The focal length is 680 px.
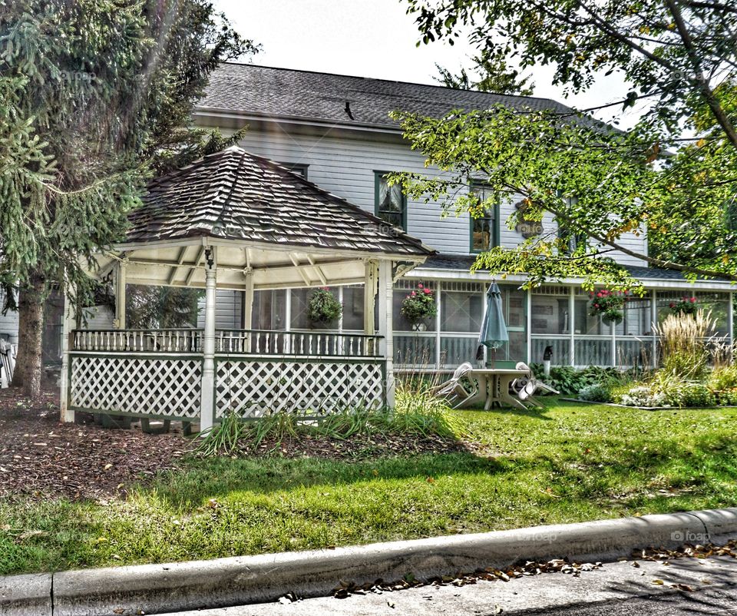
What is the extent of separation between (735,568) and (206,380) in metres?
6.35

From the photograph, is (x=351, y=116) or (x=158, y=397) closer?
(x=158, y=397)

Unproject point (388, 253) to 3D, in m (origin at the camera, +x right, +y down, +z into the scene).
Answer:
(0.31, -0.83, 10.35)

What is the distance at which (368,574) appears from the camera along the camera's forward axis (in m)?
4.70

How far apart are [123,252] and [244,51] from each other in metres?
11.6

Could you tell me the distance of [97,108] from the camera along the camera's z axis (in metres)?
8.84

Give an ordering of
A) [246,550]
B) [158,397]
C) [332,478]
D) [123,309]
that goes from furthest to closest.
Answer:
[123,309] → [158,397] → [332,478] → [246,550]

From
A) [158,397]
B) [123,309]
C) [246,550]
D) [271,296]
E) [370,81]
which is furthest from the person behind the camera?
[370,81]

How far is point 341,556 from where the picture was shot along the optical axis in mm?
4684

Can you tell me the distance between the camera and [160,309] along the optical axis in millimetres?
17438

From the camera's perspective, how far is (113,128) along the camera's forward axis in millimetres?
9344

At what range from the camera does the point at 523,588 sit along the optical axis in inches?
181

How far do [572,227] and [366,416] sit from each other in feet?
14.0

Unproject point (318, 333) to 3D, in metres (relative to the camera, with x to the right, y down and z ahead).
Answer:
(-0.76, 0.39, 10.44)

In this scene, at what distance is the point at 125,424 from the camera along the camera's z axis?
1047 centimetres

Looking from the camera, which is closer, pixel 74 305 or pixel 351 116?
pixel 74 305

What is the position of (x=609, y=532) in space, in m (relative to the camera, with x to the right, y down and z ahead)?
(1.93, 1.80, 5.47)

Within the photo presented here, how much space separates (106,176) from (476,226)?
43.5ft

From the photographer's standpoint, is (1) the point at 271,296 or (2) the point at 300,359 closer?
(2) the point at 300,359

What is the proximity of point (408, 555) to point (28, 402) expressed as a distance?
9.86 meters

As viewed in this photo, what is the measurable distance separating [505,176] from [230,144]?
7.53 metres

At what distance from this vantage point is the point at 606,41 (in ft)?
33.8

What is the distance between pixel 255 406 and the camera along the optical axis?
9398mm
